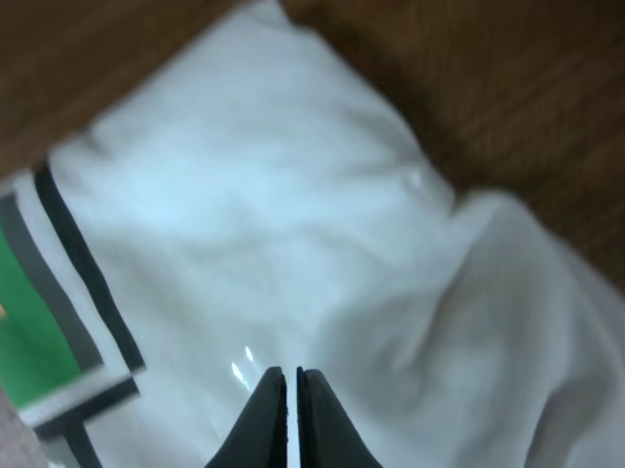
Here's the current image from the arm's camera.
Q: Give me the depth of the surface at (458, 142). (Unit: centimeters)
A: 14.3 centimeters
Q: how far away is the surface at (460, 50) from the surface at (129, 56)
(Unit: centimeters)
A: 11.8 centimeters
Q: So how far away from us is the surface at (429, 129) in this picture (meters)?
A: 0.143 meters
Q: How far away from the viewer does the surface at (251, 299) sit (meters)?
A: 0.123 meters
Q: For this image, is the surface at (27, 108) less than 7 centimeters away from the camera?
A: Nope
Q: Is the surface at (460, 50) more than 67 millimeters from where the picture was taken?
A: Yep
